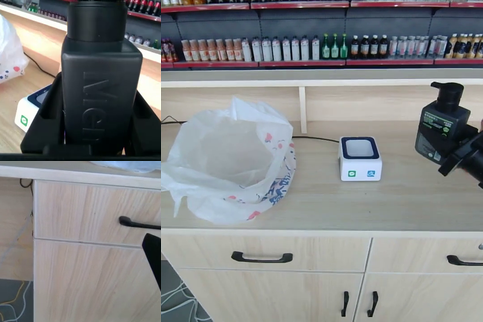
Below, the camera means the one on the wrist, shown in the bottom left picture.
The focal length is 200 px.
| depth of the spot at pixel (98, 264) (centimetres) | 44.4 |
| the spot at pixel (50, 247) z distance from camera (centimetres) | 39.9 |
| true distance the black handle near (154, 225) to the spot at pixel (10, 189) (centimetres) | 65.7 |
| the black handle near (154, 225) depth (from camera) (centimetres) | 37.7 |
